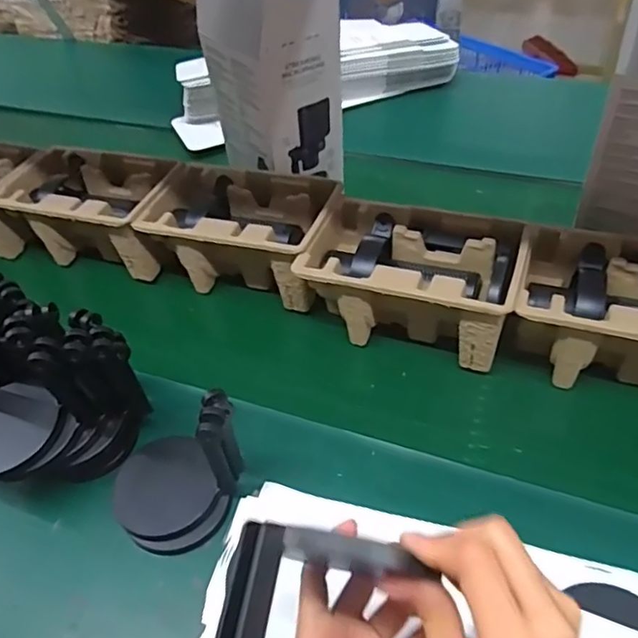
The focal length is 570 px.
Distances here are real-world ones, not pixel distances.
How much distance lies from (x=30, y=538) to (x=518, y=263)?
53.8cm

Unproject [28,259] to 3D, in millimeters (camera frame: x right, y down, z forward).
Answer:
(-423, -86, 833)

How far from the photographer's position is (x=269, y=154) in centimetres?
76.6

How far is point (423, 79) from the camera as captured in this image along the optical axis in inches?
42.25

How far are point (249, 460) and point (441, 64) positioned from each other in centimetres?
85.0

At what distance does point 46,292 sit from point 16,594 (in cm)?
47.1

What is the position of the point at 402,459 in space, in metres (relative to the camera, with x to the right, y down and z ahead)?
(0.080, 0.134, 0.547)

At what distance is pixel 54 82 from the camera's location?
1.41 metres

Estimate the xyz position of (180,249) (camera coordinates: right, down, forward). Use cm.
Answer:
(-16.6, -8.2, 68.4)

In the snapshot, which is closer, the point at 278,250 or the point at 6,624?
the point at 6,624

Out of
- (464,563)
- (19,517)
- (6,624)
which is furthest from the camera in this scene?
(19,517)

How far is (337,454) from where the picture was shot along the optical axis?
55.6 cm

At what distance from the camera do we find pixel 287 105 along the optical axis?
73.0 centimetres

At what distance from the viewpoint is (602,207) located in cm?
68.6

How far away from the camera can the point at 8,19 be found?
84.04 inches

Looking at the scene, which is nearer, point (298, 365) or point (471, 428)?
point (471, 428)

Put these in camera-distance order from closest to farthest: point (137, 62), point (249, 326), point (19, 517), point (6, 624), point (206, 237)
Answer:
point (6, 624), point (19, 517), point (206, 237), point (249, 326), point (137, 62)

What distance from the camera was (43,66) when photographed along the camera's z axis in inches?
56.38

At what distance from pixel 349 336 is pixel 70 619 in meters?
0.38

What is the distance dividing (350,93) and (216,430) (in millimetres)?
788

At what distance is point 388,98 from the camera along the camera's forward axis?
1092 millimetres

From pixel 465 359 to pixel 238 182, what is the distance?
1.192ft

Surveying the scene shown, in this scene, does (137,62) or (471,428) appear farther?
(137,62)
